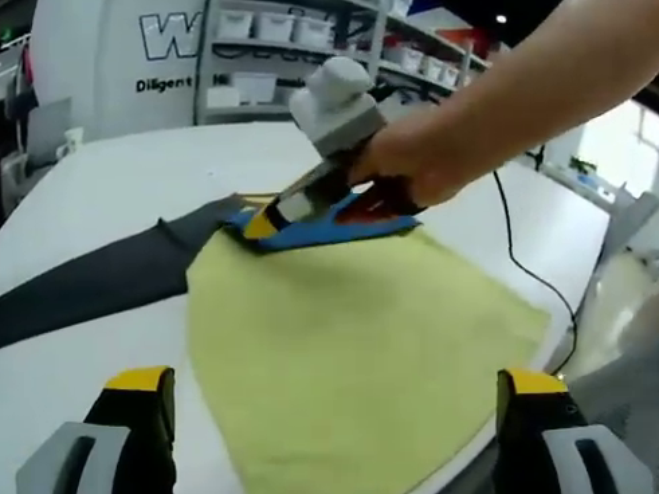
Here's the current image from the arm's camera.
Input: What is the depth value of the yellow template seen at [359, 369] in cm? Round it.
Output: ~21 cm
Input: What is the depth value of pixel [353, 302] in cm? Round it.
Output: ~28 cm
Input: What is the depth value of pixel [94, 297] in cm? Round it.
Output: ~21 cm
Input: What is the depth value of pixel [396, 57] in cm? Round it.
Output: ~254 cm
Input: What is the depth value of pixel [387, 132] in cm? Round it.
Output: ~21 cm
